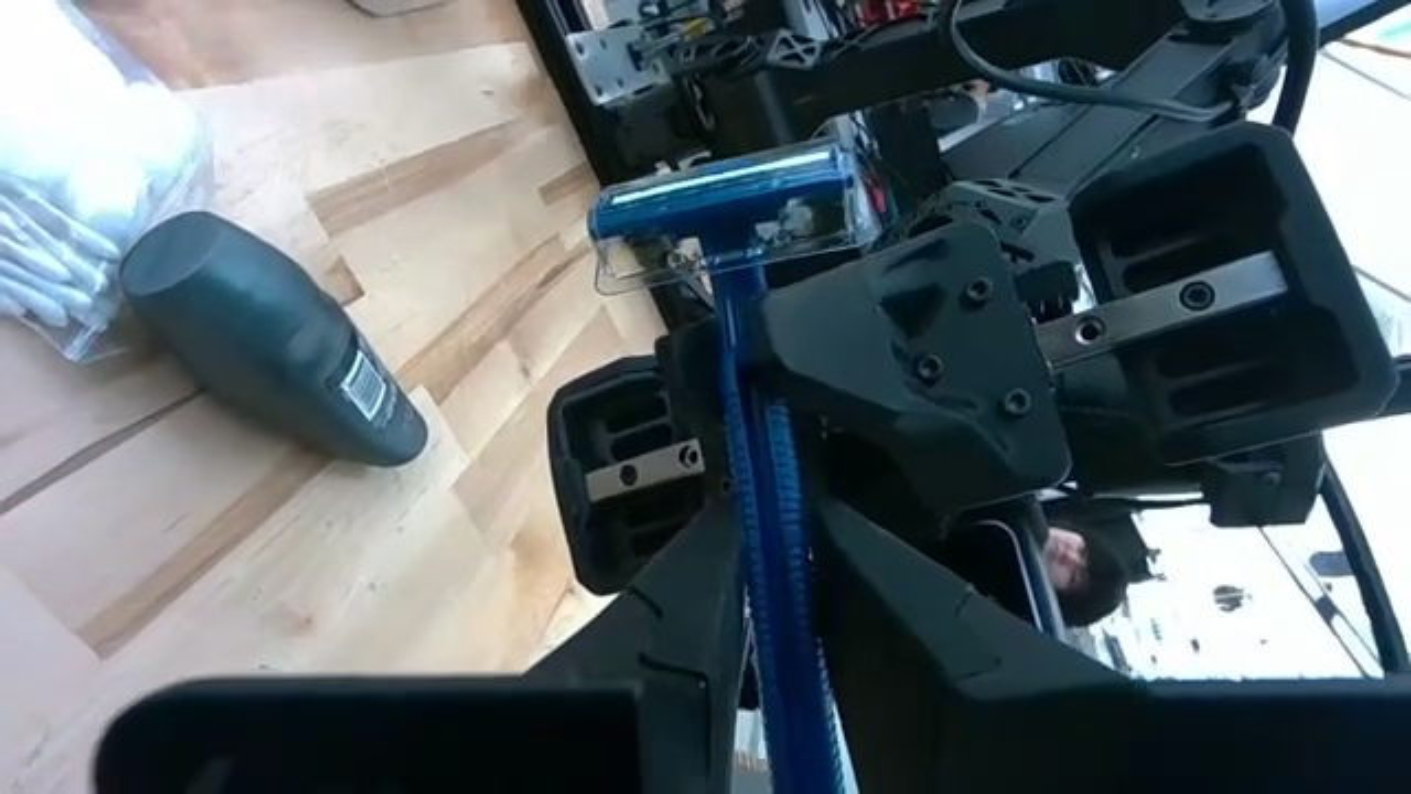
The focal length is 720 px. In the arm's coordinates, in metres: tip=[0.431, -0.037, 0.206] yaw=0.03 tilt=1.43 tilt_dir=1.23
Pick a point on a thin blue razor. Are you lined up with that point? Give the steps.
Thin blue razor: at (744, 254)
Spot straight below the gripper: left of the image
Gap right in the image ~ -0.033 m (measured in the arm's xy plane; from this camera angle, the point appears right of the landing spot)
Gap up in the image ~ 0.023 m
Image right, in the arm's axes = (cos(yaw), sin(yaw)) = (cos(0.03), sin(0.03)) = (1.000, 0.030)
Image up, in the arm's axes = (-sin(yaw), cos(yaw)) = (-0.030, 1.000)
Move = gap right * image right + gap up * image up = -0.033 * (1.000, 0.030) + 0.023 * (-0.030, 1.000) = (-0.034, 0.022) m
Goal = tip + move = (0.431, -0.037) + (-0.034, 0.022) = (0.397, -0.015) m
Length of the move = sqrt((-0.034)**2 + 0.022**2) = 0.040 m
Lined up (within 0.02 m)? 0.040 >= 0.02, so no
